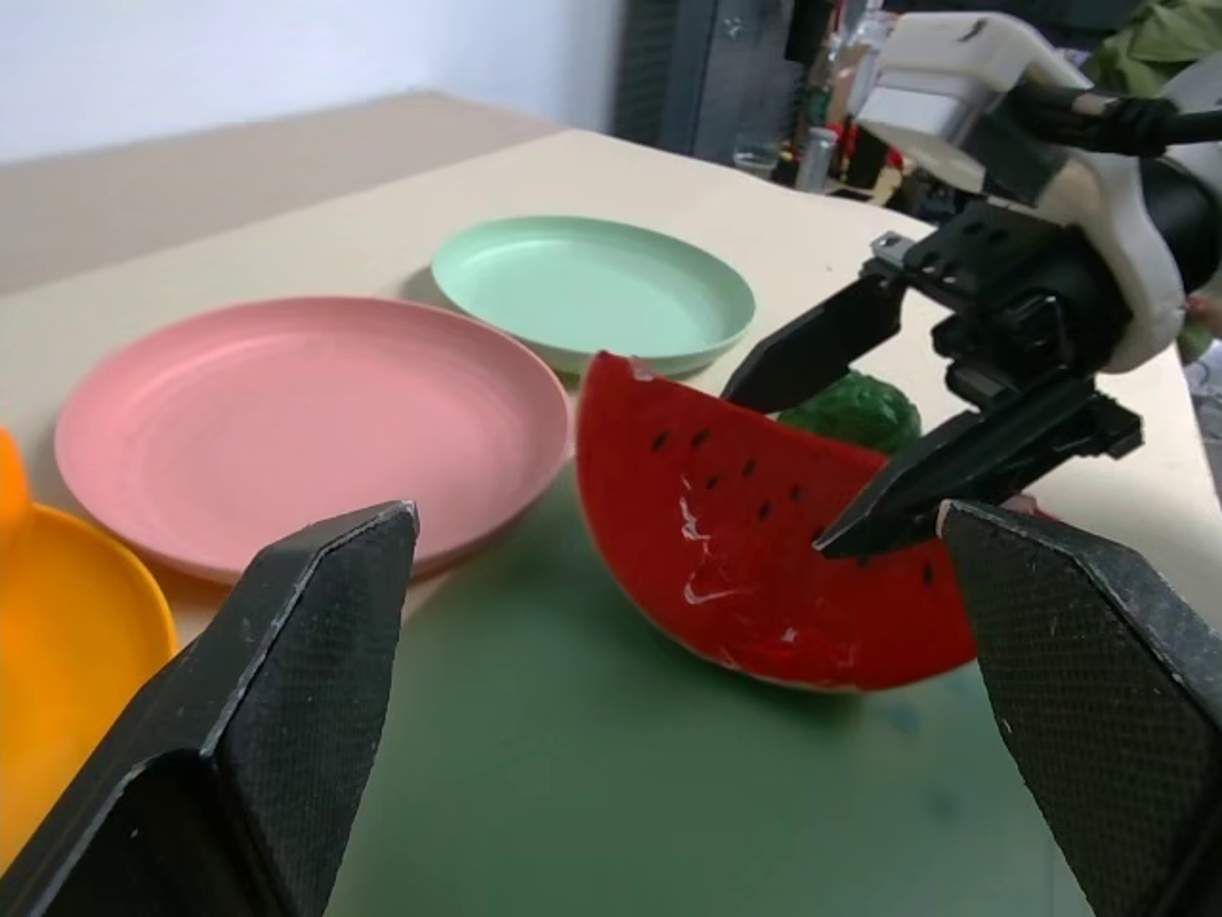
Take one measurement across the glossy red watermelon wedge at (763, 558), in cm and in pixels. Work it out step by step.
Actual size ≈ 7.6 cm
Edges: (725, 665), (809, 435)
Size in pixels = √((809 - 725)² + (665 - 435)²) = 245 px
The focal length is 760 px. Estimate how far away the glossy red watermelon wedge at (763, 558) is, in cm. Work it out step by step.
Depth = focal length · actual size / size in pixels = 760 · 7.6 / 245 = 23.6 cm
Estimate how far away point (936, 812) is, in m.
0.215
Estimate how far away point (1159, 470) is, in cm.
39.5
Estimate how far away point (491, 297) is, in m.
0.443
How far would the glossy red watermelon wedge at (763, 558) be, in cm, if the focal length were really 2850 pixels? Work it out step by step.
Depth = focal length · actual size / size in pixels = 2850 · 7.6 / 245 = 88.4 cm
